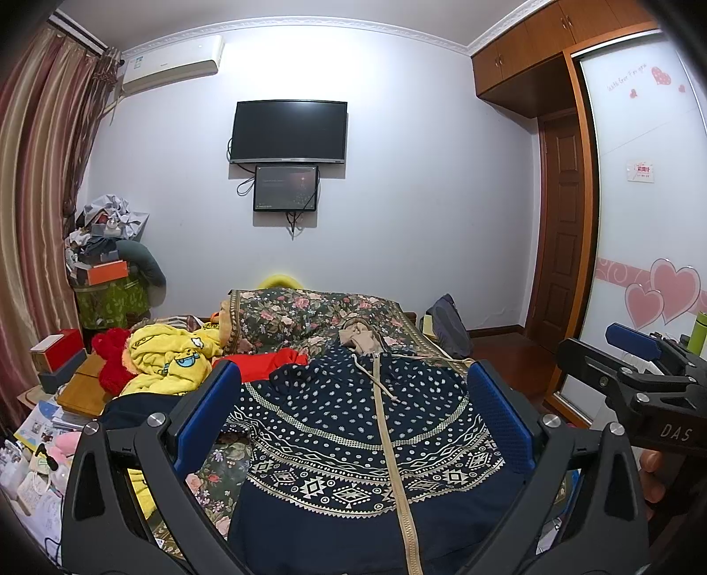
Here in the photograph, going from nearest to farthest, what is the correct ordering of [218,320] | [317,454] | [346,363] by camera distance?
[317,454], [346,363], [218,320]

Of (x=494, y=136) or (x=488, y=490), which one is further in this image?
(x=494, y=136)

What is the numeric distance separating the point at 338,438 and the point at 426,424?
0.531 ft

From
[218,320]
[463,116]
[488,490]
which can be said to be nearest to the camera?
[488,490]

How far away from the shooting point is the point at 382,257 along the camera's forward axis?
180.9cm

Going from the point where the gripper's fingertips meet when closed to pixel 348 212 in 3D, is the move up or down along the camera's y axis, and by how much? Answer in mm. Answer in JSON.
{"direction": "up", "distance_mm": 497}

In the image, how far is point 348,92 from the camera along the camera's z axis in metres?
1.491

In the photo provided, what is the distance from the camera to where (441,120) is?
64.79 inches

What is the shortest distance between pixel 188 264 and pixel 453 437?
1778 millimetres

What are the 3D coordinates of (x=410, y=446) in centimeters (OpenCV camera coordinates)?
(8.9, 25.7, 37.3)

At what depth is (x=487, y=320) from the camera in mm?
2120

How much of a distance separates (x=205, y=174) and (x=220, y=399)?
70.99 inches

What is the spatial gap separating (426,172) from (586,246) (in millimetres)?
1156

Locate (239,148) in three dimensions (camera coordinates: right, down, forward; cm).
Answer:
(-70.3, -83.2, 140.5)

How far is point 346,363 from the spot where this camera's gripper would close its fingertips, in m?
0.500

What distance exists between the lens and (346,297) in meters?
1.075

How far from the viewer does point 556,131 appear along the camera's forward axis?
1505 millimetres

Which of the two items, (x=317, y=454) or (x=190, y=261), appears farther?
(x=190, y=261)

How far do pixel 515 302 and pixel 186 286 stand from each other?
264.3 cm

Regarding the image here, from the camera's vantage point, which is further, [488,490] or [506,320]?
[506,320]

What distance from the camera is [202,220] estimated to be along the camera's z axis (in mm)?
1522

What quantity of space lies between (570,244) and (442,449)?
2.018 m

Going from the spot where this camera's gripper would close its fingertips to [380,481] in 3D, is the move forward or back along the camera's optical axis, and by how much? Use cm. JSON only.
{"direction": "forward", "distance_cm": 16.4}

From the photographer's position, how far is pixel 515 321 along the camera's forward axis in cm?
219.6

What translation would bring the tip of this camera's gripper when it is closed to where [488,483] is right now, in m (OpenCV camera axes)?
(0.178, 0.230, 0.127)

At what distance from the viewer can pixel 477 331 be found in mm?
2110

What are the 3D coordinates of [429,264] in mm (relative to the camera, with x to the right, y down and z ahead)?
(530, -149, 1884)
